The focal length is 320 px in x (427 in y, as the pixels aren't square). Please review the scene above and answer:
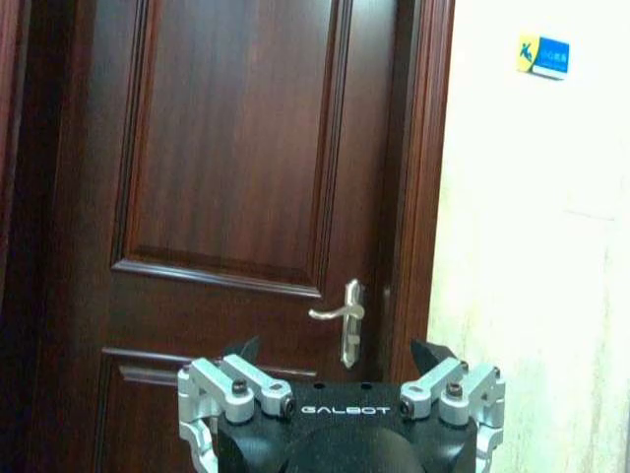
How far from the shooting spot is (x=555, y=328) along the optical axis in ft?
2.252

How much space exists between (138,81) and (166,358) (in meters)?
0.443

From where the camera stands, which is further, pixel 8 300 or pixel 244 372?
pixel 8 300

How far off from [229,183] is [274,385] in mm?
600

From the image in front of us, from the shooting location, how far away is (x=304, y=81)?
2.356ft

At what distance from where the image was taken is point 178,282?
0.674 metres

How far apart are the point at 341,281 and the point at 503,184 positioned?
0.381 m

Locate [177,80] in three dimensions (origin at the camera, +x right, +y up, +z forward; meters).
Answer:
(-0.303, 0.258, 0.681)

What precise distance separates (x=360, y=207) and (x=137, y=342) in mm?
527

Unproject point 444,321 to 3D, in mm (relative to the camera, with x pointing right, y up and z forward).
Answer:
(259, -125, 651)

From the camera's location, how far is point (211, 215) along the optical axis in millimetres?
686

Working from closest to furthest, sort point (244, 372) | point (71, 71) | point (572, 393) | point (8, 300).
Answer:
point (244, 372) → point (8, 300) → point (71, 71) → point (572, 393)

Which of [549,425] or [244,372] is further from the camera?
[549,425]

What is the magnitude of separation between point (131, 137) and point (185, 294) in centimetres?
27.1

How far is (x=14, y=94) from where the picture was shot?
54.0 cm

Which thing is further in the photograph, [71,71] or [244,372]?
[71,71]

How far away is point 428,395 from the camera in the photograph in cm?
12.5

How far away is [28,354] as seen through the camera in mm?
603

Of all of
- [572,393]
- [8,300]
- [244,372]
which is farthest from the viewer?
[572,393]

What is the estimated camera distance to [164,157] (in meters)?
0.674

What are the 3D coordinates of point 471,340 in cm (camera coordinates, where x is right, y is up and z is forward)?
(31.8, -15.6, 65.8)

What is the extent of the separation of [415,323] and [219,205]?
17.63 inches

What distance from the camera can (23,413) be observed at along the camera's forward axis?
607 mm
